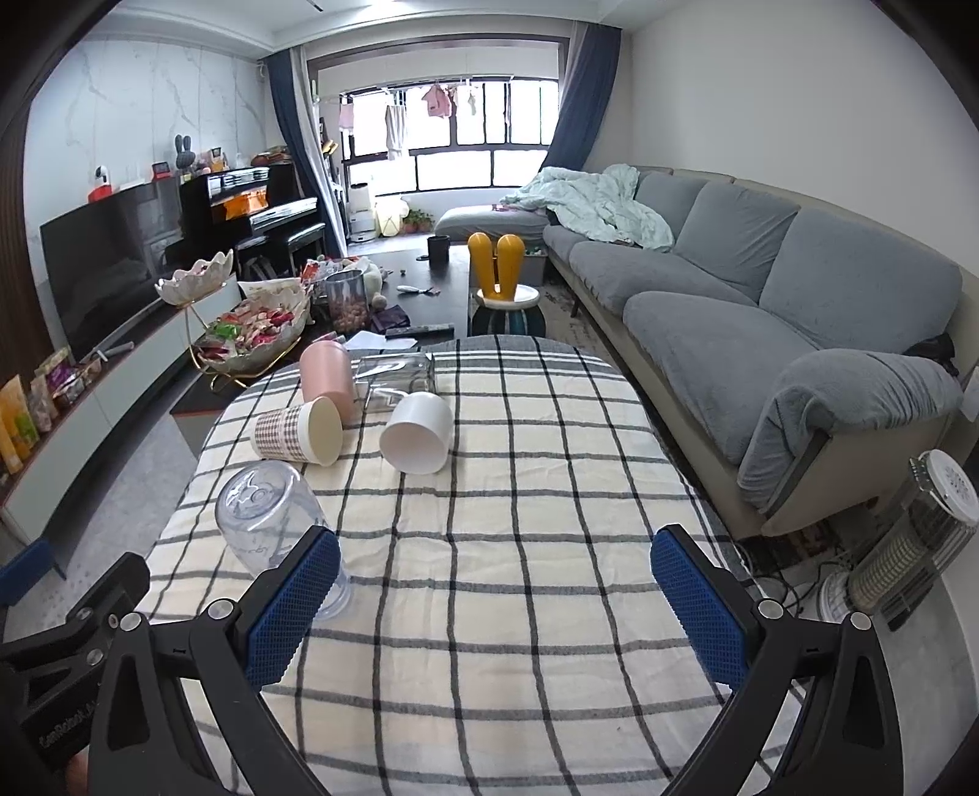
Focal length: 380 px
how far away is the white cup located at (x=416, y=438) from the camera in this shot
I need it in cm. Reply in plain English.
The camera sees the white cup located at (x=416, y=438) at a depth of 34.7 cm.

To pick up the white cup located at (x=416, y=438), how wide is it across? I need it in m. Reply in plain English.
In reality, the white cup located at (x=416, y=438) is 0.062 m wide.

